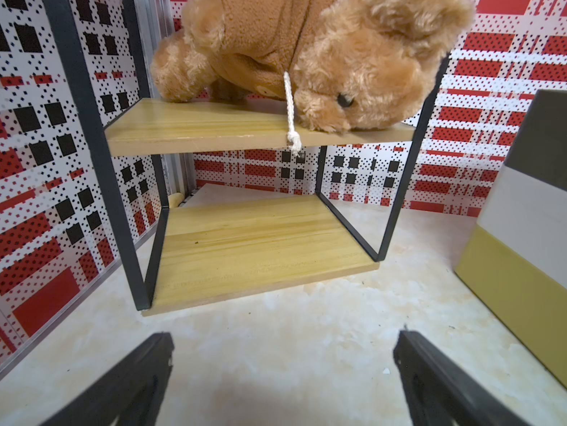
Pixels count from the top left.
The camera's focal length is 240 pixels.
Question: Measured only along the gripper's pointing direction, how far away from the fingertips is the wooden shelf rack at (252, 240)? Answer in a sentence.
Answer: The approach depth from the fingertips to the wooden shelf rack is about 23.3 cm.

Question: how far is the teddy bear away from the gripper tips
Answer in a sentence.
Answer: Measured from the fingertips, the teddy bear is 18.2 cm away.

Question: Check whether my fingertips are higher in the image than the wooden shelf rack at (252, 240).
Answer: No.

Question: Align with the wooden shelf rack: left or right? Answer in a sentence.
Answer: The lateral correction needed for the wooden shelf rack is to the left.

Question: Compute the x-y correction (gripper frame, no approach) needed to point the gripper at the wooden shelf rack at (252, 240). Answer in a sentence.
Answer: The in-plane displacement from the gripper axis to the wooden shelf rack at (252, 240) amounts to 4.5 cm left and 11.3 cm down.

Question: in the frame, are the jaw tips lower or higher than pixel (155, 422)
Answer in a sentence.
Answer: In the frame, the jaw tips appear higher than pixel (155, 422).

